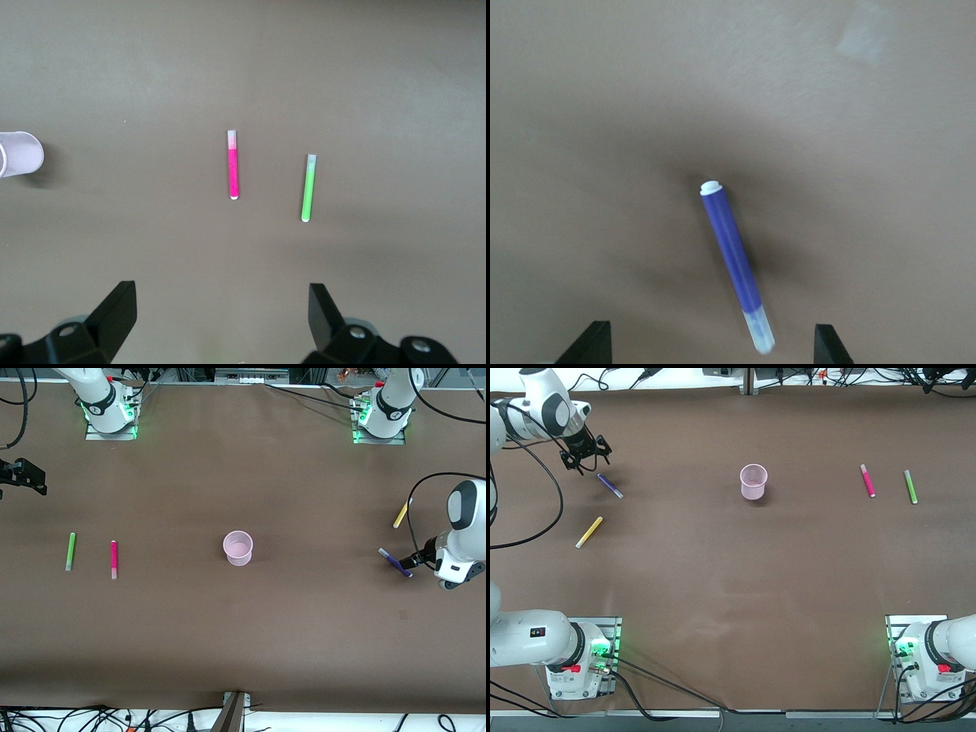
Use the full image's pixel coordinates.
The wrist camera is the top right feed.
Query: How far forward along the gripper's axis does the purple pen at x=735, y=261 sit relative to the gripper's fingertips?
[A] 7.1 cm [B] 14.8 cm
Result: A
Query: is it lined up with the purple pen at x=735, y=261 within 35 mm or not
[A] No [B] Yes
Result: B
